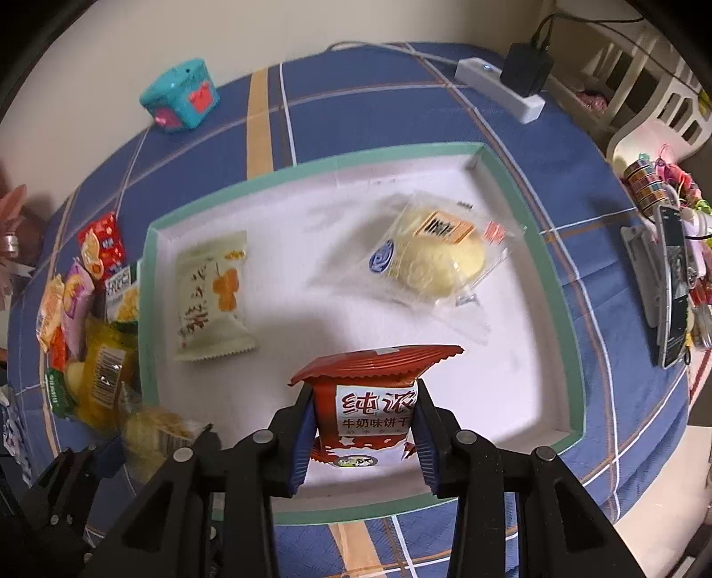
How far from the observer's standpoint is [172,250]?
195 mm

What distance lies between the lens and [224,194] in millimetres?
177

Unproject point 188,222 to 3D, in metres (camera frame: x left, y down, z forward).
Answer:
(0.143, -0.075, 0.188)

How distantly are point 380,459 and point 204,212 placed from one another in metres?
0.21

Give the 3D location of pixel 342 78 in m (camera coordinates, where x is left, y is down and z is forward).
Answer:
(0.022, -0.285, 0.242)

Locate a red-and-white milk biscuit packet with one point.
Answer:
(372, 405)

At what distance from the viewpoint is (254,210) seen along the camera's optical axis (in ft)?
0.65

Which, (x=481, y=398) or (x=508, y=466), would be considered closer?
(x=508, y=466)

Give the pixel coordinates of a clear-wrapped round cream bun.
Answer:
(430, 258)

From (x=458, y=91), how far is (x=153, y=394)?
0.43 m

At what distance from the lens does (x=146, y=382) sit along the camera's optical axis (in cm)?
15.0

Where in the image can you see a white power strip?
(501, 89)

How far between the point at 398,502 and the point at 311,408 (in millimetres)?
91

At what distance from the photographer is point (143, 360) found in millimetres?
151

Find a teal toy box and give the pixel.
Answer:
(180, 96)

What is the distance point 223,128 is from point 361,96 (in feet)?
0.53

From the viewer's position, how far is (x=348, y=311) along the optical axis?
17.6cm

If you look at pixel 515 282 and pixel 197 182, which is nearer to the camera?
pixel 515 282

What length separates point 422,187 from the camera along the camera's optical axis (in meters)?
0.20

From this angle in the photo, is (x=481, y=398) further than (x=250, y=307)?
No

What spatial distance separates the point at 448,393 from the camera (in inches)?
6.33
